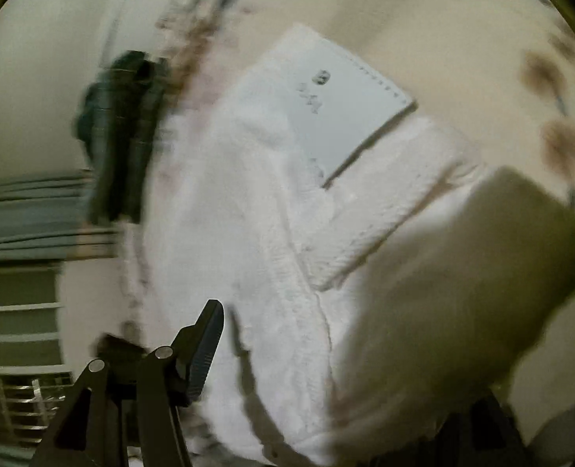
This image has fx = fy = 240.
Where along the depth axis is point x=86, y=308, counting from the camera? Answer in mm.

1191

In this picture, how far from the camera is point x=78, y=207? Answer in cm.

149.0

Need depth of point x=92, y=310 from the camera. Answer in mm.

1217

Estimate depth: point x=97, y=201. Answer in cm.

37.5

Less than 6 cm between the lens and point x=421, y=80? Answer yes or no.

No

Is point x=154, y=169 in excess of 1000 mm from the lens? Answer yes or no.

No

